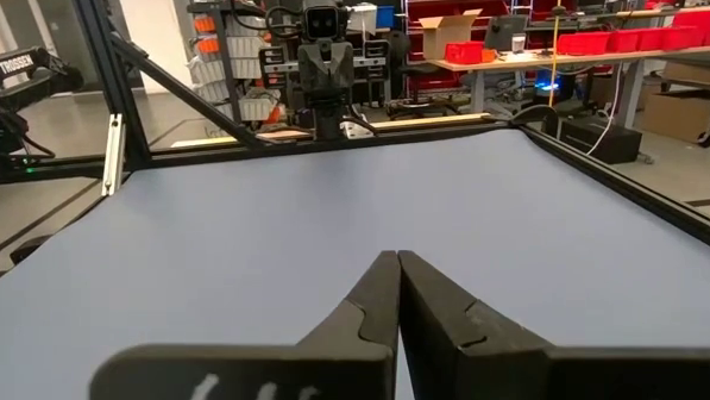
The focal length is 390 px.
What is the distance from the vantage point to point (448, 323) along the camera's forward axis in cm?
6.4

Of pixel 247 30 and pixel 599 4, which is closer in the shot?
pixel 247 30

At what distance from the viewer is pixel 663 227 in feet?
1.34

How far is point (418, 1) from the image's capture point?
3.63 meters

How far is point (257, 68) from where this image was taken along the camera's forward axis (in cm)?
245.9

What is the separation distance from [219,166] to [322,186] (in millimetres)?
224

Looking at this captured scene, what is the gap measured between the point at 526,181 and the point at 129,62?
0.65 meters

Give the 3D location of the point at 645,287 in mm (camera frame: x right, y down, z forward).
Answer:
(265, 80, 344)

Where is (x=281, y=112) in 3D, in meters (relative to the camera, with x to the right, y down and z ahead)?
(-0.572, -0.679, 2.980)

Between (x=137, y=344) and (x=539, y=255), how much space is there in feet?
1.26

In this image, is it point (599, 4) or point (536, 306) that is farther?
point (599, 4)

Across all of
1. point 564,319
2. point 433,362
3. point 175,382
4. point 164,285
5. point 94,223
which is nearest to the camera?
point 175,382

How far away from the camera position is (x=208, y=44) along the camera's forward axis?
233.0cm

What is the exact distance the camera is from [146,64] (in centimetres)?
61.9

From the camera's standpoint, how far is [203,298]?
0.36 metres

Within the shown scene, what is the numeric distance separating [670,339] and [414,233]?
237mm

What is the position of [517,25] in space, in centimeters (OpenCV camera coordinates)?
(133.8, -143.1, 311.0)

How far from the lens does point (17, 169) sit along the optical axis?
0.67 m

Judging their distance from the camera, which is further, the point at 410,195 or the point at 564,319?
the point at 410,195

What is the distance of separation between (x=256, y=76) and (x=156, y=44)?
256.2 cm

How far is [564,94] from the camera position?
3.58 m

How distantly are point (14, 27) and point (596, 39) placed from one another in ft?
17.02

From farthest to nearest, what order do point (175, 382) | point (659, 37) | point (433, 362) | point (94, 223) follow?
point (659, 37)
point (94, 223)
point (433, 362)
point (175, 382)
